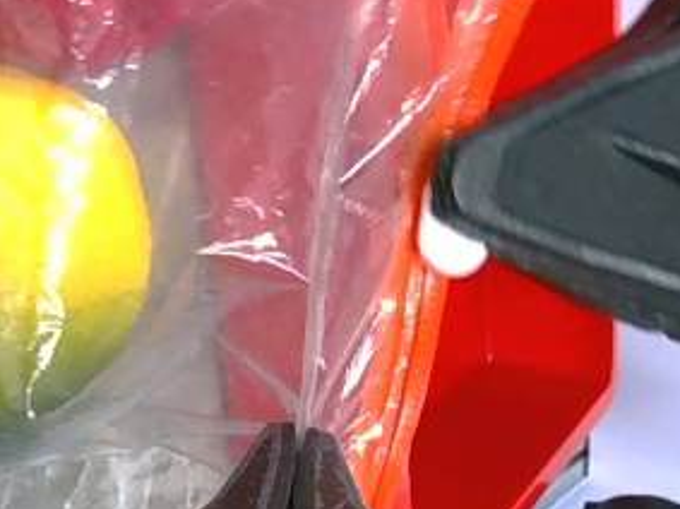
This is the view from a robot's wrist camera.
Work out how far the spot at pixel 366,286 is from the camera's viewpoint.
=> 14cm
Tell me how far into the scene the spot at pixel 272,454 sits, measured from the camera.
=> 13cm
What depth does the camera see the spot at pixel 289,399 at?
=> 15cm
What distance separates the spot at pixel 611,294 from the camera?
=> 18cm
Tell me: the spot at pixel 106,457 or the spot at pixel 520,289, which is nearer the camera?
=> the spot at pixel 106,457
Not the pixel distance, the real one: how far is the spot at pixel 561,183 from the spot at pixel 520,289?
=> 40cm
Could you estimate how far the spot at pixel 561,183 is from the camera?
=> 16cm
